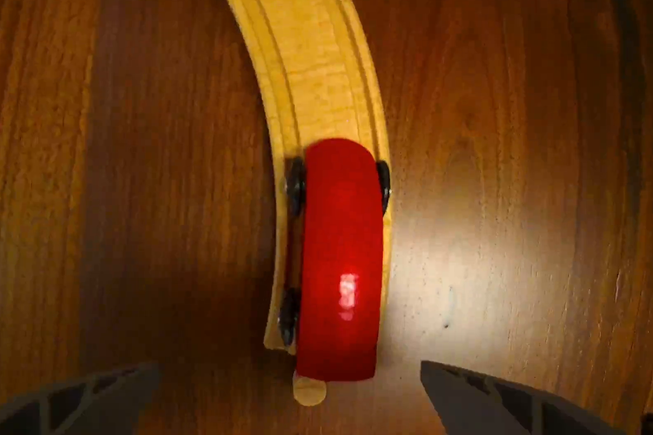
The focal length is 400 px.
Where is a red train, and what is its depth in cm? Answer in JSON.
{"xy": [339, 256], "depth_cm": 11.5}
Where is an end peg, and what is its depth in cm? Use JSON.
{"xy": [308, 391], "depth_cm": 14.7}
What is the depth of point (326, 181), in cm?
11.9
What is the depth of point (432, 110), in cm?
14.5
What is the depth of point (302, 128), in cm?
13.4
